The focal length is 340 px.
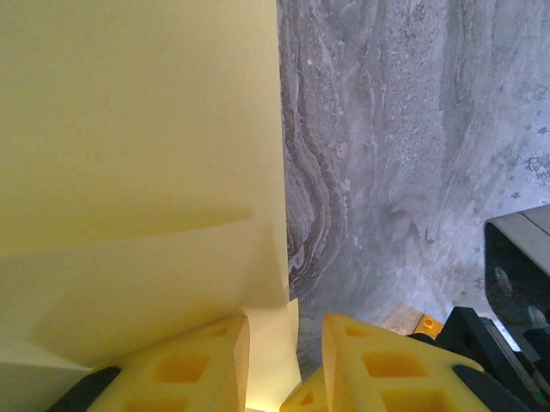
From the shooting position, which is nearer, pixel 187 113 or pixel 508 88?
pixel 187 113

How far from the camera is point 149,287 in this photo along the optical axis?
0.219 feet

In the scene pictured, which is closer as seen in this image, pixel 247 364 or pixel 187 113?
pixel 187 113

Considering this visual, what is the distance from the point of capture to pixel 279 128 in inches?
3.26

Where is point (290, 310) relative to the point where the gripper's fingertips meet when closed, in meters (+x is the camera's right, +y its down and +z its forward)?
(0.003, 0.001, 0.025)

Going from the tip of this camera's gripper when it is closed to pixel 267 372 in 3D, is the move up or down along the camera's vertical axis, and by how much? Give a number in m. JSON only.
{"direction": "down", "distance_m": 0.022}

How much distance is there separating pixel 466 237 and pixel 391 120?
31.4cm

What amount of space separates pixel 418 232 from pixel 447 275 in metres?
0.198

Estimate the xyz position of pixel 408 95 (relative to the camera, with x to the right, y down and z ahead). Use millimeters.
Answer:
(52, -45, 135)

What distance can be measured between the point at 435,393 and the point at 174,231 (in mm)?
55

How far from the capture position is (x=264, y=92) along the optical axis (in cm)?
7.5

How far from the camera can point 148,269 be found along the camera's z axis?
65 millimetres

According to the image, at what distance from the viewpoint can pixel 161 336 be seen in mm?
73

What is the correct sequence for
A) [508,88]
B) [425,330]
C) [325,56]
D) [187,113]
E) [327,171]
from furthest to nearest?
[425,330]
[508,88]
[327,171]
[325,56]
[187,113]

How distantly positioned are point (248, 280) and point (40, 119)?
5.9 cm

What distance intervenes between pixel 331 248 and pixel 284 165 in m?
0.051

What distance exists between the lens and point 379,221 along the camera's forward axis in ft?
0.519

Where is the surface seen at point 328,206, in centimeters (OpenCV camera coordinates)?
(1.7, 0.0, 11.6)

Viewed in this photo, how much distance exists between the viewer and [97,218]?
0.182ft

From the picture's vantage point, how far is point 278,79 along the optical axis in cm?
7.7

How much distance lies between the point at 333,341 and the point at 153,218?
0.046m

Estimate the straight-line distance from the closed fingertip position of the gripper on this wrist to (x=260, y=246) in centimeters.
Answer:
2.5

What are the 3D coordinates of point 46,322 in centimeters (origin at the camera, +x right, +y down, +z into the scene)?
(-3.8, 1.9, 5.5)

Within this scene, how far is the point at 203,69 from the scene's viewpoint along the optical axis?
61 mm

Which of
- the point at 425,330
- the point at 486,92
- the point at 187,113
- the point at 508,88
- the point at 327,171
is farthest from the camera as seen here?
the point at 425,330

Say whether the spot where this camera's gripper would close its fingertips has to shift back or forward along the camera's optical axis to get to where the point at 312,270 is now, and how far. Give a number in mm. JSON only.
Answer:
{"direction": "forward", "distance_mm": 30}
